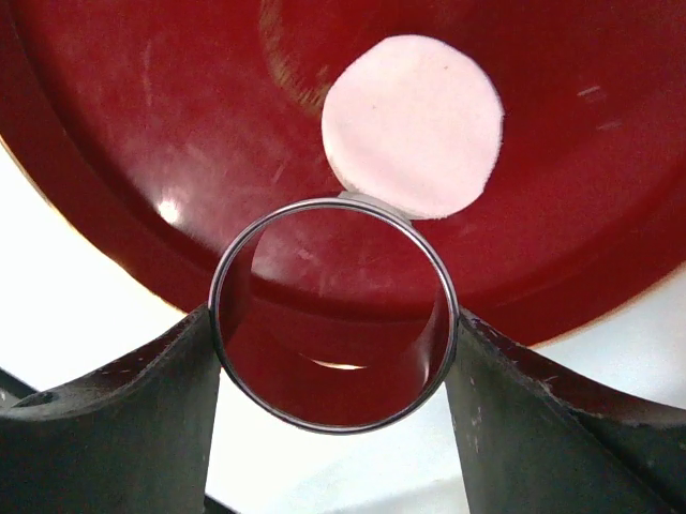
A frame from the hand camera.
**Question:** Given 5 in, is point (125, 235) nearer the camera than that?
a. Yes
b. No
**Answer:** b

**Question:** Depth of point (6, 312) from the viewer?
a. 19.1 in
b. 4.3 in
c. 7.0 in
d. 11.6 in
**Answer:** d

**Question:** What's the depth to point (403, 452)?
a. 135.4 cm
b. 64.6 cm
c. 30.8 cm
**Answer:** c

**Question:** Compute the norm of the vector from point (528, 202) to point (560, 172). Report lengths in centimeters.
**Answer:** 1.7 cm

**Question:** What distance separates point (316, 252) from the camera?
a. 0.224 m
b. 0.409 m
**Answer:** a

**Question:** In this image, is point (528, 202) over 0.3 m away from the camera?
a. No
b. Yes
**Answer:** a

